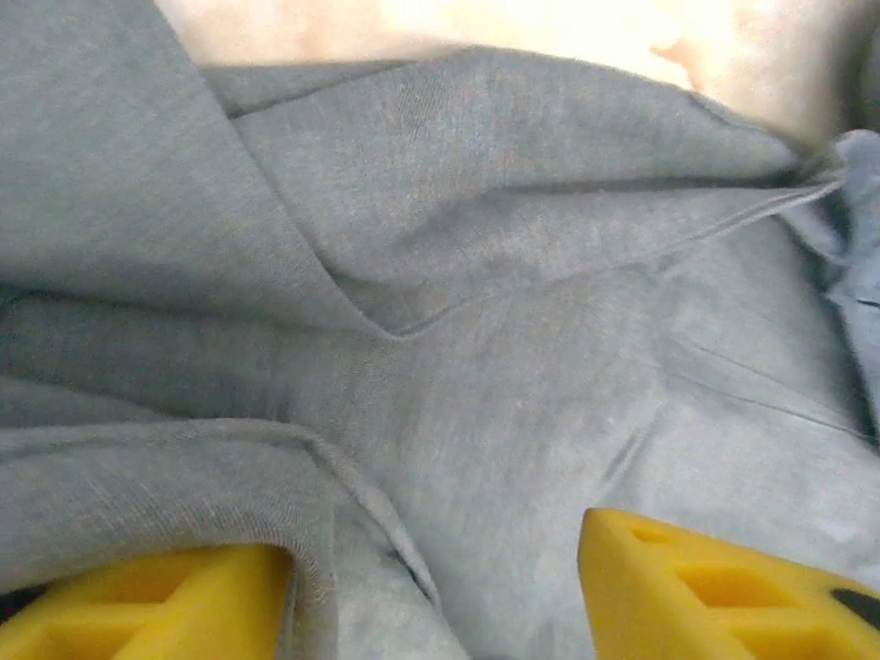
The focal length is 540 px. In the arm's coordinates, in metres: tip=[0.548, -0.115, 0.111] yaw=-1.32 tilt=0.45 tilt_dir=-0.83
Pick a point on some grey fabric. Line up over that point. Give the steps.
Grey fabric: at (426, 310)
Where the gripper would land: (327, 378)
Offset right in the picture ≈ 0.033 m
Offset up in the picture ≈ 0.020 m
Picture right, in the arm's axes = (cos(yaw), sin(yaw)) = (cos(-1.32), sin(-1.32)) = (0.248, -0.969)
Picture up, in the arm's axes = (-sin(yaw), cos(yaw)) = (0.969, 0.248)
Move = offset right × picture right + offset up × picture up = 0.033 × (0.248, -0.969) + 0.020 × (0.969, 0.248) = (0.028, -0.027) m
Target = tip + move = (0.548, -0.115) + (0.028, -0.027) = (0.576, -0.142) m
Length of the move = √(0.028² + (-0.027)²) = 0.039 m
Lined up to begin with (within 0.02 m)? 0.039 ≥ 0.02, so no
